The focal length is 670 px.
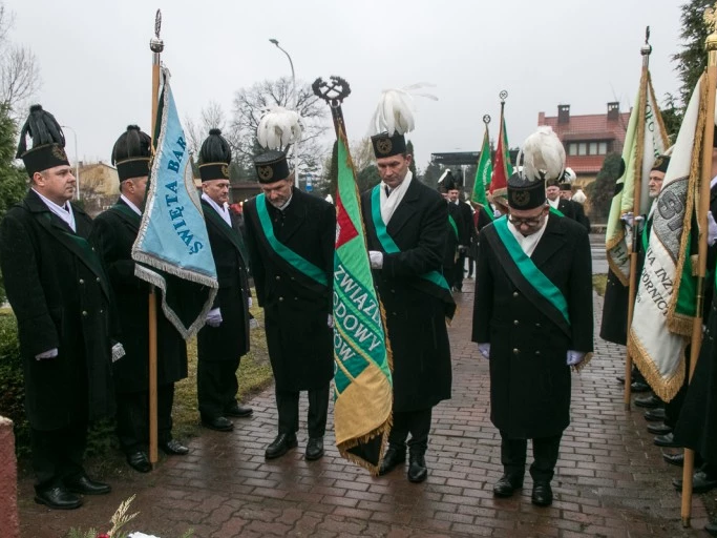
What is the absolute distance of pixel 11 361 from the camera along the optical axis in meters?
4.92

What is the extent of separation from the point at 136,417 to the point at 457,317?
25.5 feet

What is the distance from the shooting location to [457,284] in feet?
48.4

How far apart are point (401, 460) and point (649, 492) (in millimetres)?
1741

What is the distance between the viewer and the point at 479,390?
7171 millimetres

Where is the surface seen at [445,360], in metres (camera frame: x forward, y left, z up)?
(4.84, -0.63, -0.67)

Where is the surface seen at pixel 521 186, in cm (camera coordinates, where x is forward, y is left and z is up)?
(421, -103, 52)

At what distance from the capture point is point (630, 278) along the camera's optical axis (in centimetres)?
608

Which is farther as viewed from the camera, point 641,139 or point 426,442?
point 641,139

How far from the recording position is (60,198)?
441 cm

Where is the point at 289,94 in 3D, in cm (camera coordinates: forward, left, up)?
(4615, 478, 1206)

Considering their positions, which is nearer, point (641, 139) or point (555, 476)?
point (555, 476)

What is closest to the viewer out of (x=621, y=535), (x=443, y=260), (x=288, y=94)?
(x=621, y=535)

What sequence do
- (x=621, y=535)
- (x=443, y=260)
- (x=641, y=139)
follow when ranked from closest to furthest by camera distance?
1. (x=621, y=535)
2. (x=443, y=260)
3. (x=641, y=139)

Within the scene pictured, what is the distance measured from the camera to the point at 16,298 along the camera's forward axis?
409 centimetres

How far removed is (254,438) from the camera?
18.6 feet

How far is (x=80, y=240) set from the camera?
14.6ft

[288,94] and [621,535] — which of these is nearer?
[621,535]

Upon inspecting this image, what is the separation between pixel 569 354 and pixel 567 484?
3.31ft

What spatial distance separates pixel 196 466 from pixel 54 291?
1705 mm

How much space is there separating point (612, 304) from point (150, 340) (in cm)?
464

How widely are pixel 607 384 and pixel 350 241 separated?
4.37 m

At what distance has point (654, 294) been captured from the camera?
14.3ft
